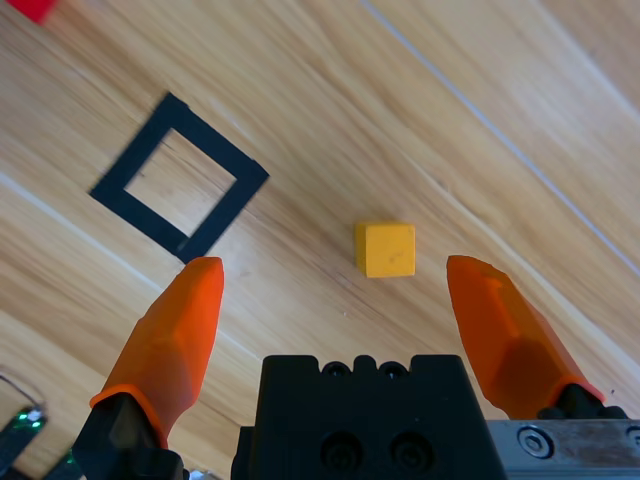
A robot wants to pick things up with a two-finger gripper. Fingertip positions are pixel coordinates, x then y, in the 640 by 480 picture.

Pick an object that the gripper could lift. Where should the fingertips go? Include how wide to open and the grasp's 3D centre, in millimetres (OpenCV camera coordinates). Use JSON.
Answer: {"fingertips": [[378, 288], [386, 201]], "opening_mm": 75, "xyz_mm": [53, -2, 333]}

